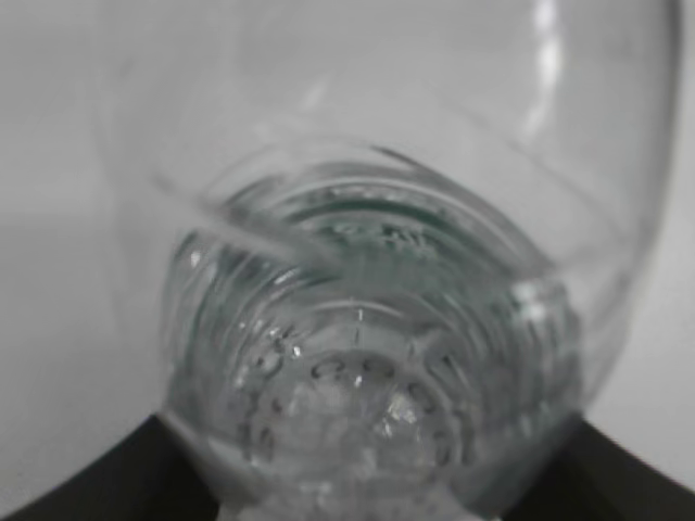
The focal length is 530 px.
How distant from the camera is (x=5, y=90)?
252 mm

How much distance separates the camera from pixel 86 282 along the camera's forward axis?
0.616 ft

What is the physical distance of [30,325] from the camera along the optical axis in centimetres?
17.9

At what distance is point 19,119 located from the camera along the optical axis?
0.240 m

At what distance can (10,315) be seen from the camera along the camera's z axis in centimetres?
18.1

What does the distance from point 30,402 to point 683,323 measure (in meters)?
0.206

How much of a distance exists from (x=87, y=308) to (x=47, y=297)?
16 millimetres

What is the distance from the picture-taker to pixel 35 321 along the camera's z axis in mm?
179

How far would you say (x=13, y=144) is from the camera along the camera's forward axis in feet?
0.756

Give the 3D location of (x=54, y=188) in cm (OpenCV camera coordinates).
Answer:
(-11.7, -2.2, 21.5)

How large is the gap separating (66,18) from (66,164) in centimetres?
11.3

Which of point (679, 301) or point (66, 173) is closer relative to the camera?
point (679, 301)

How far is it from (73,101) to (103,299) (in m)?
0.112

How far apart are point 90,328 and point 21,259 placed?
0.043m

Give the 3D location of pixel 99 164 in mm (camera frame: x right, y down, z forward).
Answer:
(-102, -32, 222)

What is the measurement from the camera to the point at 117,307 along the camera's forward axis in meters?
0.182

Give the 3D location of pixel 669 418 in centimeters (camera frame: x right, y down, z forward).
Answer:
(9.4, 5.1, 15.7)

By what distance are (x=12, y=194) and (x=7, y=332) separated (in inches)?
2.51

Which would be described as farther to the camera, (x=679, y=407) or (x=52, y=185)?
(x=52, y=185)

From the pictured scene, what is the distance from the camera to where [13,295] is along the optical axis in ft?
0.609

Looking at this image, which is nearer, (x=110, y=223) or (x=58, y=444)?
(x=58, y=444)
